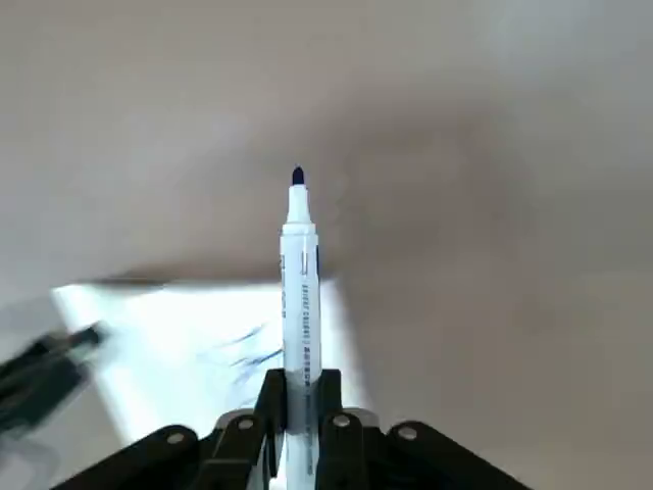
I'd like to know the distance between the point at <586, 398> and the marker near <298, 287>. (Unit: cm) Digits only.

22.3

farther from camera: the notebook near <193, 336> than the marker near <298, 287>? Return a boolean.

true

how far away is the point at <408, 69> from the camera in this shot
(Unit: cm) Digits only.

20.7

Between the point at <408, 69> and the notebook near <193, 336>, what's the distance (cm)? Digits only.

27.5

What's the z-distance of the point at <499, 241> from the camera (cm)? Digits only.

22.8

